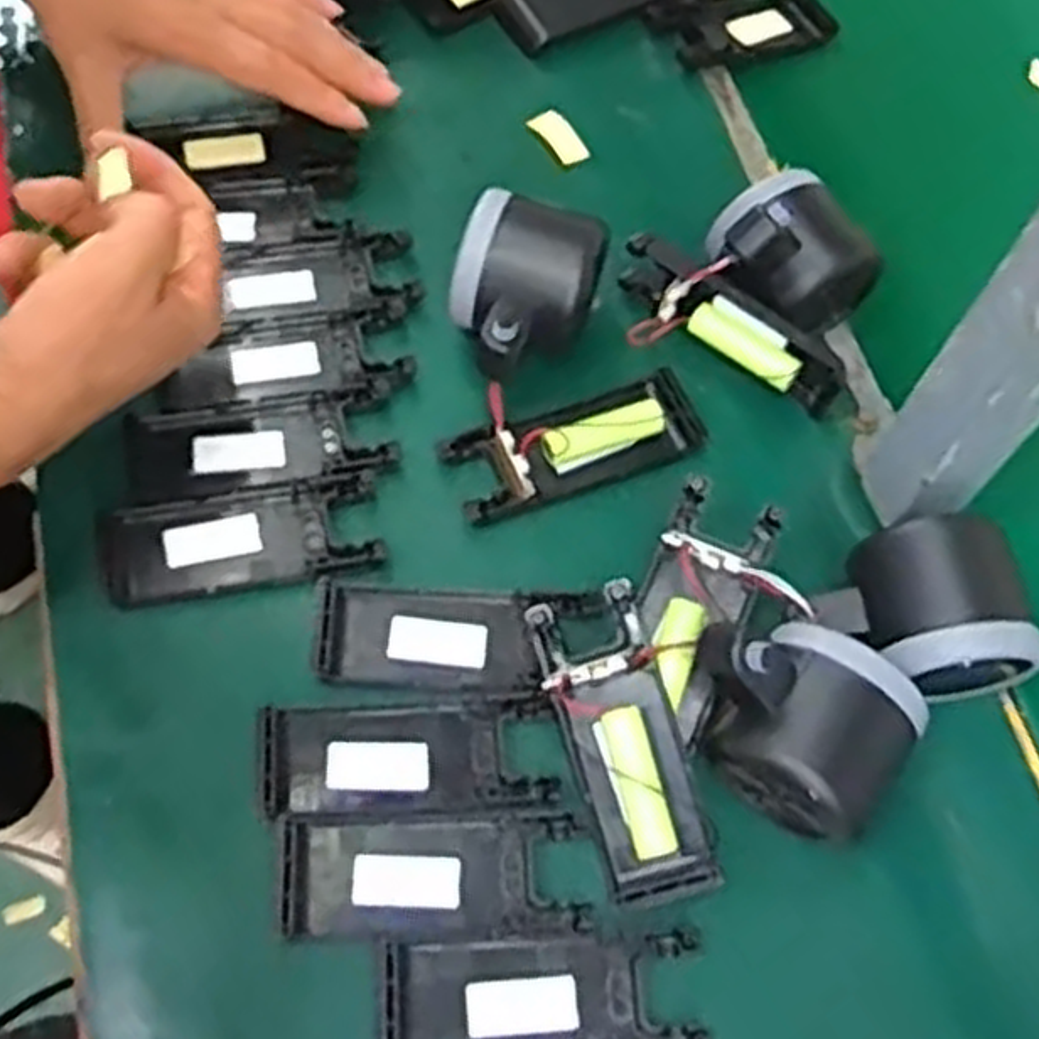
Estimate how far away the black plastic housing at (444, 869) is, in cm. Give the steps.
Edges: (279, 915), (573, 905)
True size ~ 9.8 cm
Apparent size = sqrt((573 - 279)**2 + (915 - 905)**2) = 294 px
Focal length ~ 1200 px
Depth = focal length * true size / apparent size = 1200 * 9.8 / 294 = 40.0 cm
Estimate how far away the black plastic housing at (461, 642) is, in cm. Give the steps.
Edges: (318, 615), (596, 629)
True size ~ 10.1 cm
Apparent size = sqrt((596 - 318)**2 + (629 - 615)**2) = 278 px
Depth = focal length * true size / apparent size = 1200 * 10.1 / 278 = 43.6 cm
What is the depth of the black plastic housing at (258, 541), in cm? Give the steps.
Edges: (105, 586), (380, 541)
True size ~ 10.5 cm
Apparent size = sqrt((380 - 105)**2 + (586 - 541)**2) = 279 px
Depth = focal length * true size / apparent size = 1200 * 10.5 / 279 = 45.2 cm
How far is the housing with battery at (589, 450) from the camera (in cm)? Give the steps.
Edges: (443, 466), (683, 391)
True size ~ 10.0 cm
Apparent size = sqrt((683 - 443)**2 + (466 - 391)**2) = 251 px
Depth = focal length * true size / apparent size = 1200 * 10.0 / 251 = 47.8 cm
